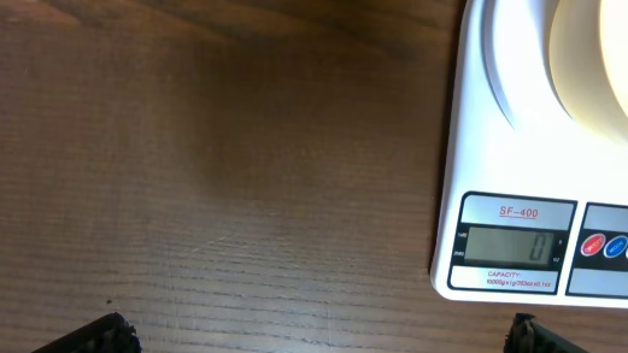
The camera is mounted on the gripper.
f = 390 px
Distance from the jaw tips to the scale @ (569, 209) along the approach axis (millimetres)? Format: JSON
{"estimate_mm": 121}
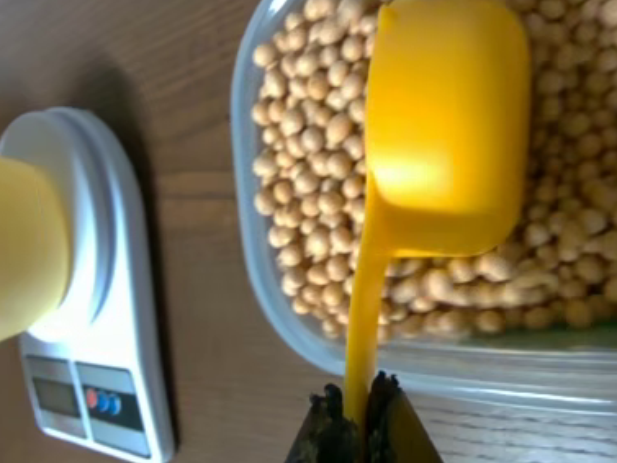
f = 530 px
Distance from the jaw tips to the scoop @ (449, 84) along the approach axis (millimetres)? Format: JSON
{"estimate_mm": 42}
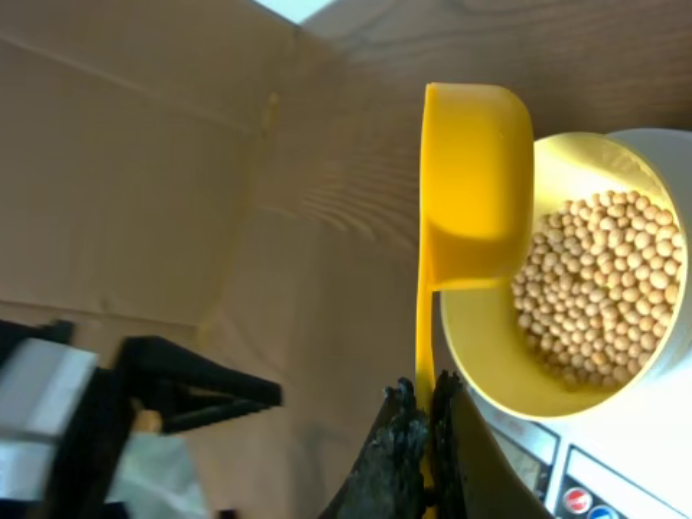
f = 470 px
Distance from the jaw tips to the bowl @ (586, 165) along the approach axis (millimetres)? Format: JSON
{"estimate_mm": 128}
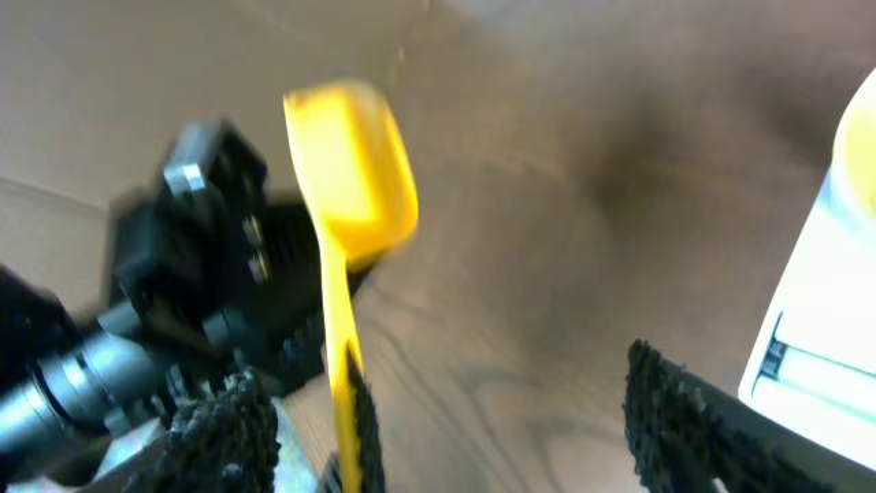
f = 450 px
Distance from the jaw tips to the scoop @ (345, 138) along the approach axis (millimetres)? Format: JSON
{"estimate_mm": 81}
